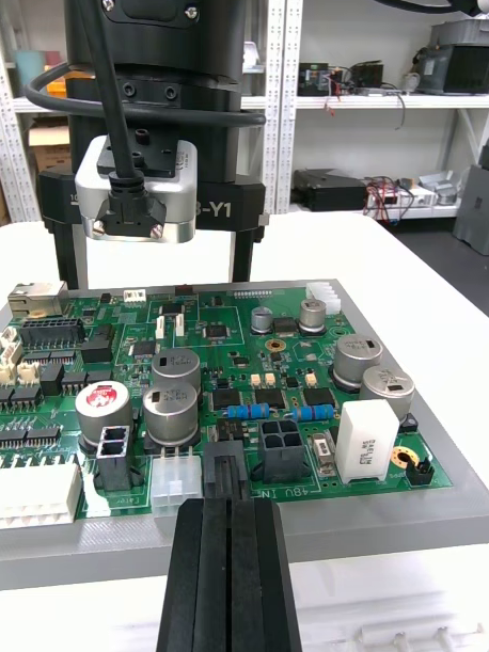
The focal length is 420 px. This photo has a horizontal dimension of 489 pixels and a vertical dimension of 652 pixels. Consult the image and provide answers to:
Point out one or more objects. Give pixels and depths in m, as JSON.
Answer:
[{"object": "black connector", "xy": [281, 446], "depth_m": 0.127}, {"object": "white connector", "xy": [179, 478], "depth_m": 0.122}]

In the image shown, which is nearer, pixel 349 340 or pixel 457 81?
pixel 349 340

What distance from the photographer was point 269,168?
2.292 metres

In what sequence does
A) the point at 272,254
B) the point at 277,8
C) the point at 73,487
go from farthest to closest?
1. the point at 277,8
2. the point at 272,254
3. the point at 73,487

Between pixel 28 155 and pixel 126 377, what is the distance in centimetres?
242.5

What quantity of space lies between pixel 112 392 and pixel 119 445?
22 millimetres

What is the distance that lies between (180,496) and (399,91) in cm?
289.5

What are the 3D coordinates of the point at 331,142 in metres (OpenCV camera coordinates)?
(0.536, -1.133, 2.563)

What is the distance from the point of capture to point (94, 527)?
0.382 feet

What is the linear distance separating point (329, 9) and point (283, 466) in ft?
9.630

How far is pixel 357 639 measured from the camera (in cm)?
17.0

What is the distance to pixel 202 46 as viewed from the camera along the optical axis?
7.35 inches

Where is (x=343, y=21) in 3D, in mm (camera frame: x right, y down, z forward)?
(575, -1773, 2398)

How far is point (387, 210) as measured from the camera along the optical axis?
2.501 m

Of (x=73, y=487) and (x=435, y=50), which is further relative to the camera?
(x=435, y=50)

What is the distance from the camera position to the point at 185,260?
2.088 feet

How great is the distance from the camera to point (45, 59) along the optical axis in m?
2.115

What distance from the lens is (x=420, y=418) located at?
153 millimetres
